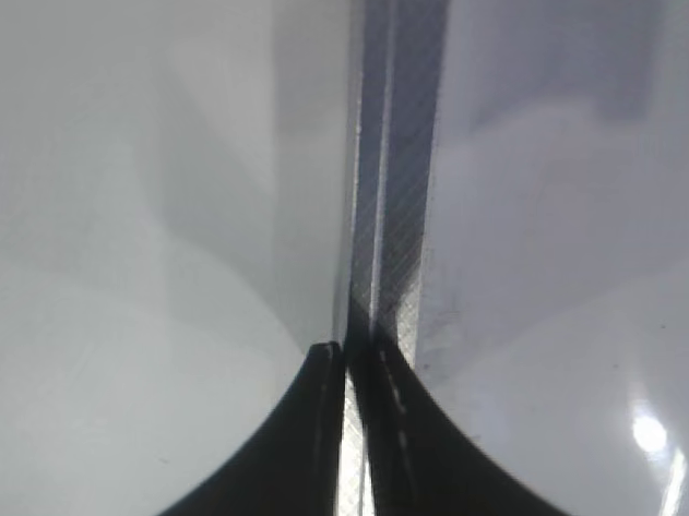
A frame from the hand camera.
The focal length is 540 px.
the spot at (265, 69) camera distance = 11.2 cm
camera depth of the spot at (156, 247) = 12.3 cm
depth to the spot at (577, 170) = 12.3 cm
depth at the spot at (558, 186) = 12.4 cm
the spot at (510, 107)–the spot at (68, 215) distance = 10.0 cm
